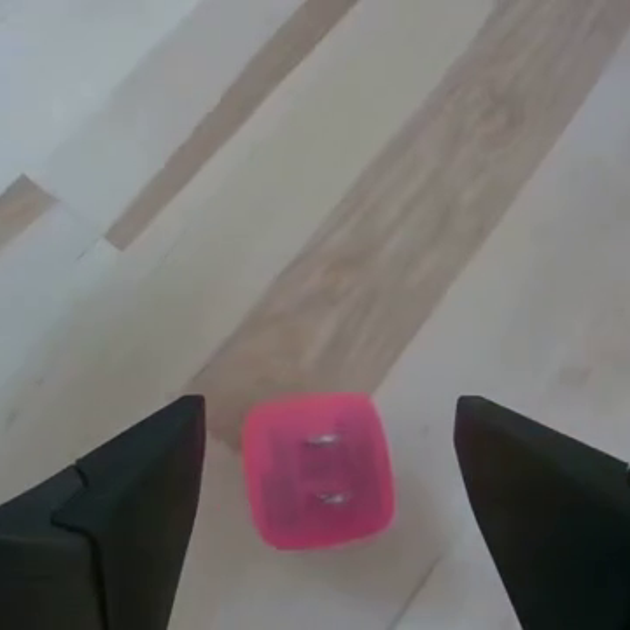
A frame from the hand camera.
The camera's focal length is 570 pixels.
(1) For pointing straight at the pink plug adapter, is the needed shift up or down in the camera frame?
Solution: down
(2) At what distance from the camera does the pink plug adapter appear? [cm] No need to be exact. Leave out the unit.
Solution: 13
